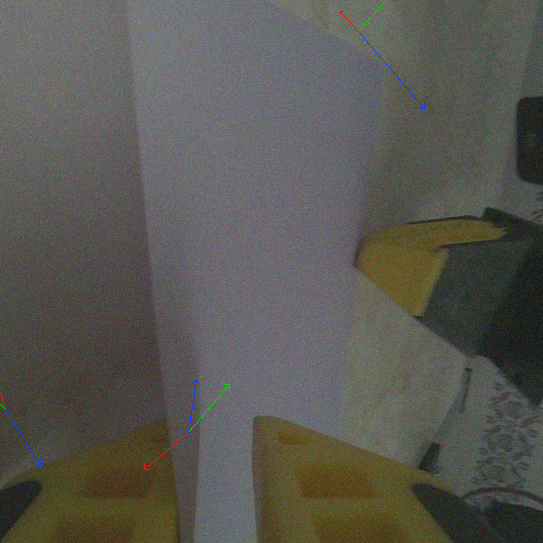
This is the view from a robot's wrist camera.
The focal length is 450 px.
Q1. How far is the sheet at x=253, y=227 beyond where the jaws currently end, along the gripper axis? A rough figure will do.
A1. About 3 in.

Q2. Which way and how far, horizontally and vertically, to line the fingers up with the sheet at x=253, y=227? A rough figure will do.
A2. 0 in right and 1 in up.

